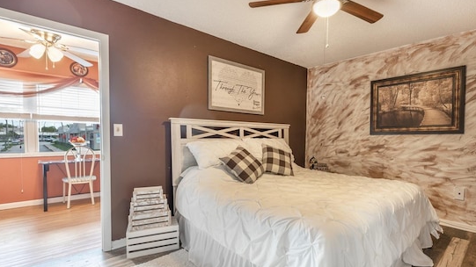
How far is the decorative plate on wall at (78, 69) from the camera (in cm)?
419.1
